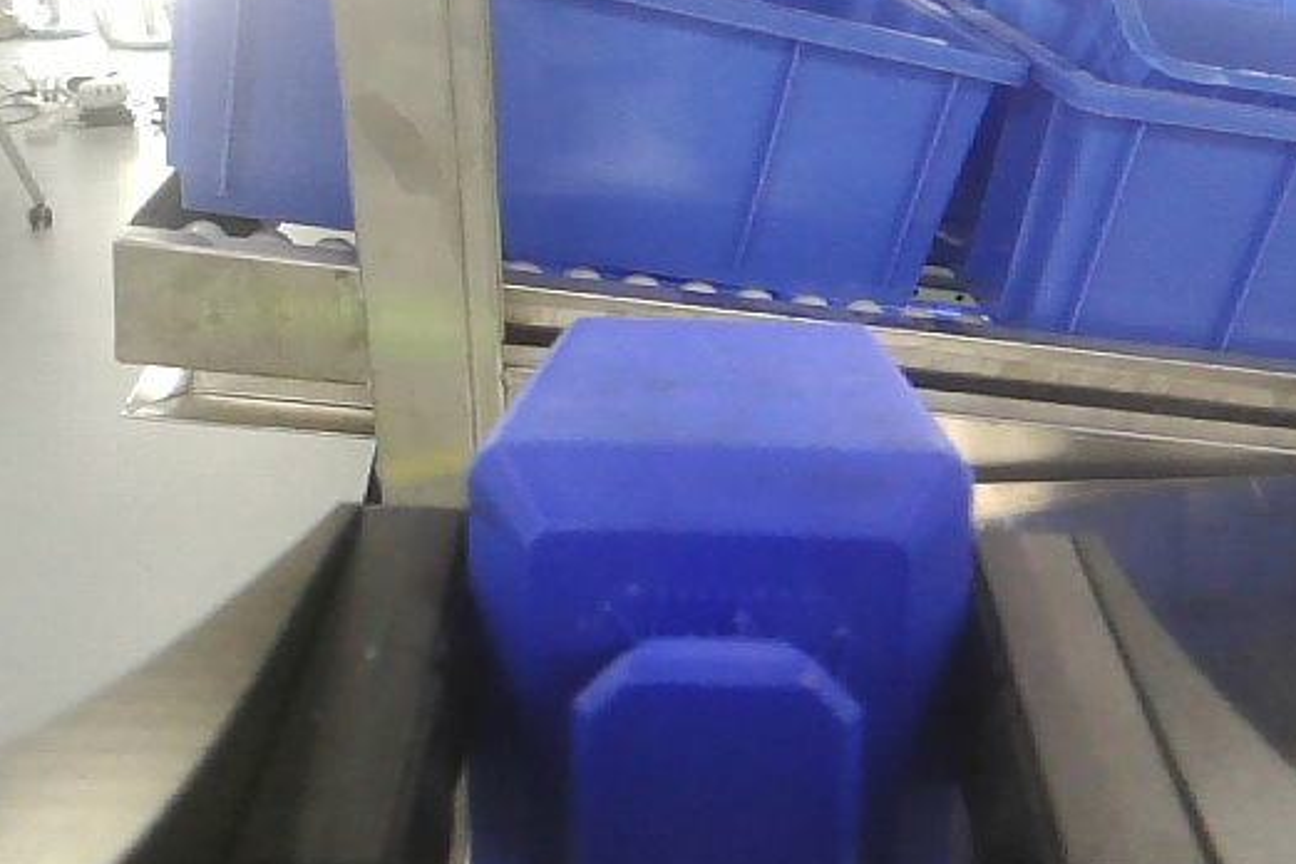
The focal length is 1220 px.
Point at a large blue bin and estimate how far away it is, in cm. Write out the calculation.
Location: (721, 510)
Edges: (482, 620), (964, 620)
Span in the image = 964 - 482 = 482 px
Physical span ≈ 3.9 cm
Depth = focal length · physical span / span in the image = 1220 · 3.9 / 482 = 9.9 cm
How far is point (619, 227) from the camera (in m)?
0.70
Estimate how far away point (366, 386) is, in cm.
65.1
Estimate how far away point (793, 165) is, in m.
0.72
